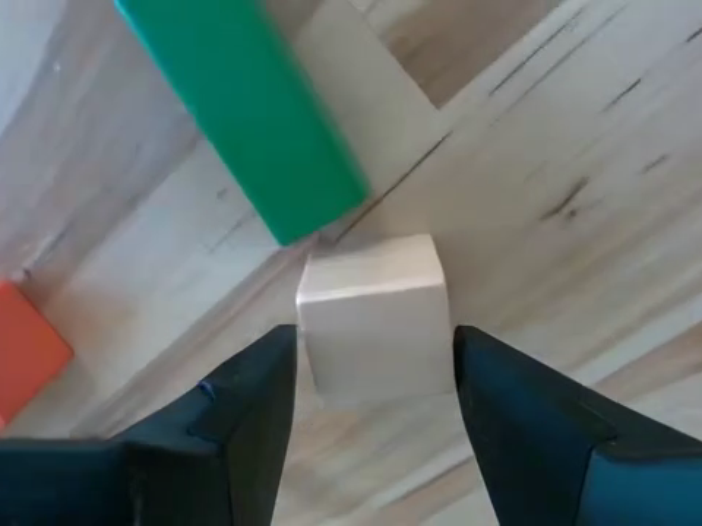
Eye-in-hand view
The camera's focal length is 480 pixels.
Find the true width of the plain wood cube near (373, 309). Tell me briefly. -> The width across the plain wood cube near (373, 309) works out to 31 millimeters.
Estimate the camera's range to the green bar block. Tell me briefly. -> From the viewpoint of this photo, the green bar block is 93 millimeters away.
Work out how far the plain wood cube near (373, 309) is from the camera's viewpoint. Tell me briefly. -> The plain wood cube near (373, 309) is at a depth of 98 millimeters.
